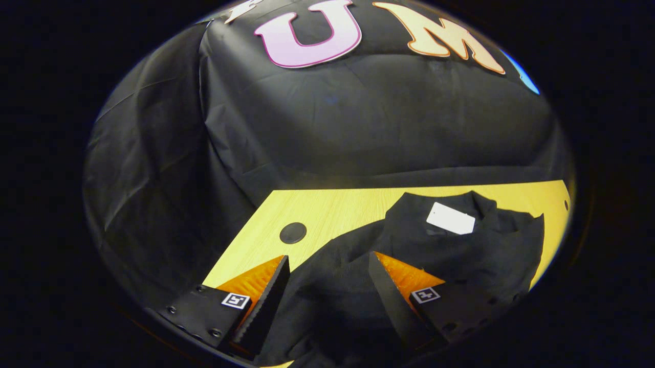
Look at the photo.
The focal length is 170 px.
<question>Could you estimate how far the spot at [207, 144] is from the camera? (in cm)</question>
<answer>approx. 50.6 cm</answer>
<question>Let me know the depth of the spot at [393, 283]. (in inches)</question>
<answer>approx. 3.6 in</answer>
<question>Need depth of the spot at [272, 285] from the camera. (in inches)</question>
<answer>approx. 3.7 in</answer>
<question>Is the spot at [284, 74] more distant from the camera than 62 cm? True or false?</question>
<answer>false</answer>
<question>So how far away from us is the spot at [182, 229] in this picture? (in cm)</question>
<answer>approx. 42.1 cm</answer>
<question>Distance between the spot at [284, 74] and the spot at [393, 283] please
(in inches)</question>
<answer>approx. 20.8 in</answer>
